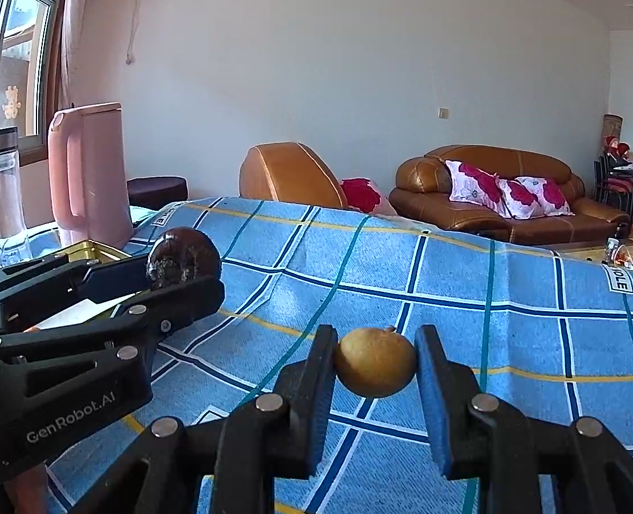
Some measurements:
Q1. Between the pink pitcher near column 86, row 171 and the blue plaid cloth near column 568, row 309, which is nearer the lens? Tell me briefly.
A1. The nearer one is the blue plaid cloth.

Q2. Now determine: the point at column 447, row 216 or the point at column 491, row 329, which is farther from the camera? Tell me briefly.
A2. The point at column 447, row 216 is farther.

Q3. Compute the depth of the point at column 605, row 415 in camera coordinates. Measure in cm. Tell me briefly.
A3. 17.0cm from the camera.

Q4. what depth is the brown leather sofa near column 489, row 194 at
Measure in cm. Tell me briefly.
A4. The brown leather sofa near column 489, row 194 sits about 216.4cm away.

